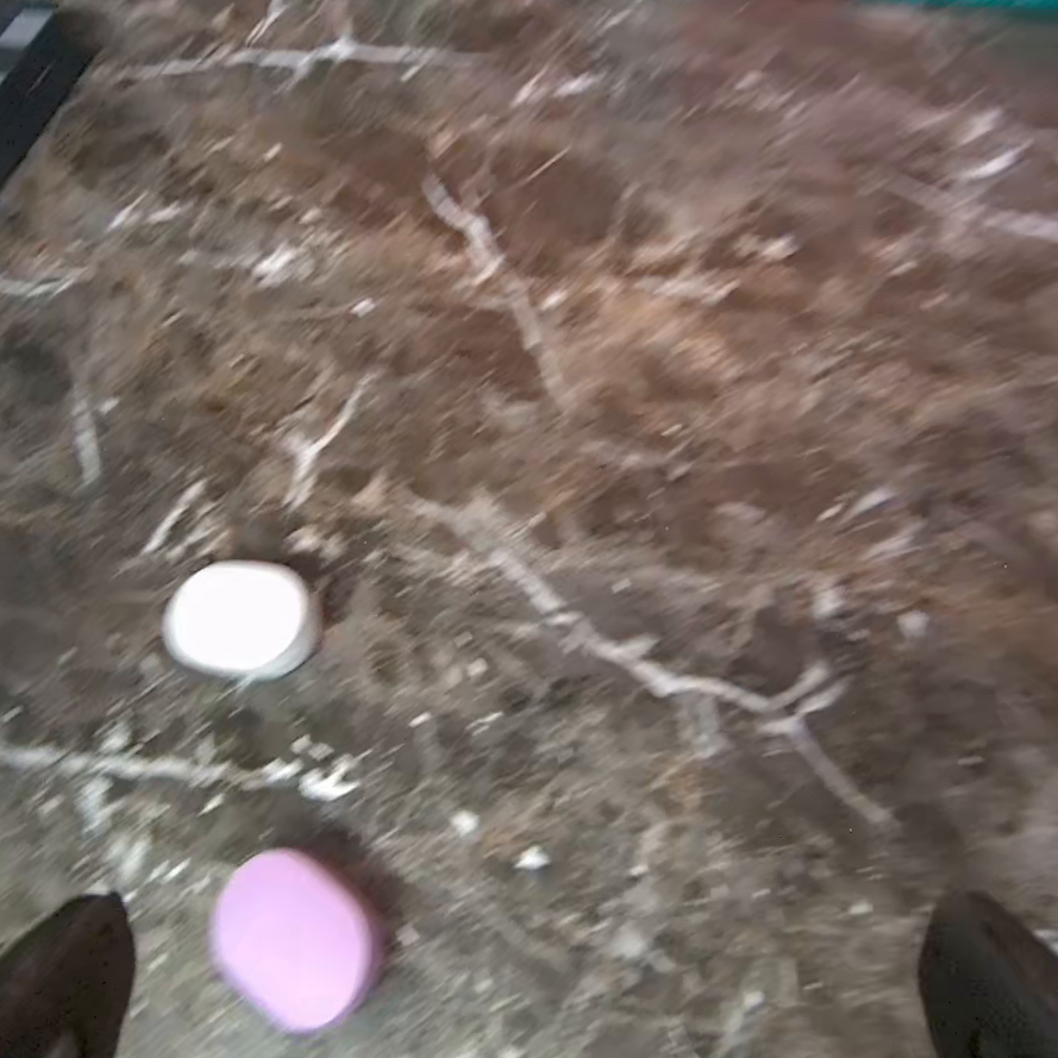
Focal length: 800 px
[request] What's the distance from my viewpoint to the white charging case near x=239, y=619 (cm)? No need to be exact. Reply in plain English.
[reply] The white charging case near x=239, y=619 has a depth from the camera of 33cm.
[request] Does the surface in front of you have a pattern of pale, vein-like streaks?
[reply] Yes, pale streaks run across the brown and grey surface.
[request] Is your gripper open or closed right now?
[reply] Your gripper is open, with its two dark fingers spread wide apart.
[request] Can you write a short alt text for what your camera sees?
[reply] Two small rounded objects, one white and one pinkish-purple, rest on a brown and grey marbled surface in front of a gripper.
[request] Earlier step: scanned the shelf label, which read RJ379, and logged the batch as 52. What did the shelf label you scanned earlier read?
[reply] The shelf label read RJ379.
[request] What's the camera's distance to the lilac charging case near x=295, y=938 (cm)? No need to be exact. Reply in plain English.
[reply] From where the picture was taken, the lilac charging case near x=295, y=938 is about 28cm away.
